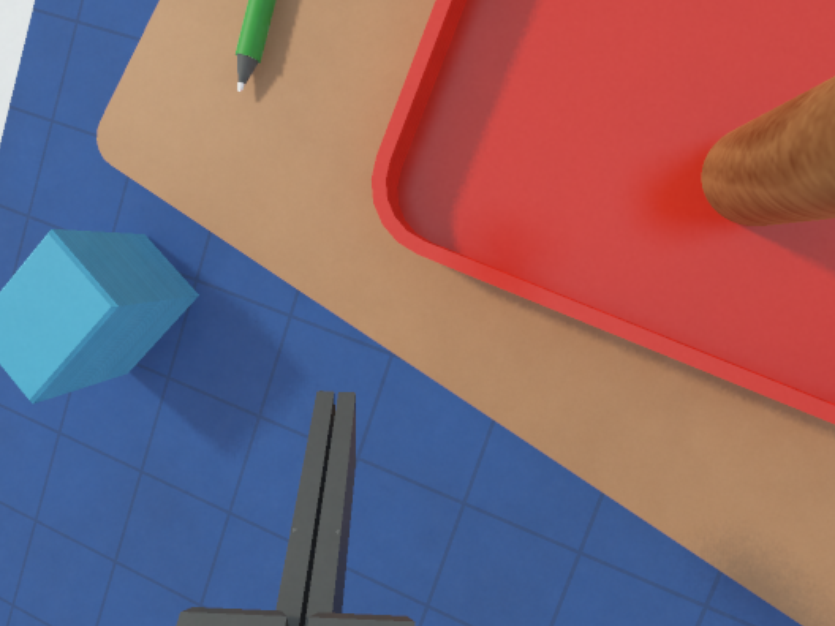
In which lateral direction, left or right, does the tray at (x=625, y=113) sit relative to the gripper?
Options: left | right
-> right
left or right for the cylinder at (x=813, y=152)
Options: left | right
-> right
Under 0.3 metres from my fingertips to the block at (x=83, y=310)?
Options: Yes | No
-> Yes
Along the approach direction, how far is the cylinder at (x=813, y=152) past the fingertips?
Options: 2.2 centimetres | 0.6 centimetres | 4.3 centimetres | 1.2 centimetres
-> 4.3 centimetres
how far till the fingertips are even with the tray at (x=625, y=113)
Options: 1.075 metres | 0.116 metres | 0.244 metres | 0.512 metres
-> 0.116 metres
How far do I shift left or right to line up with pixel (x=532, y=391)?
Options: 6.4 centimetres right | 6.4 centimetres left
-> 6.4 centimetres right
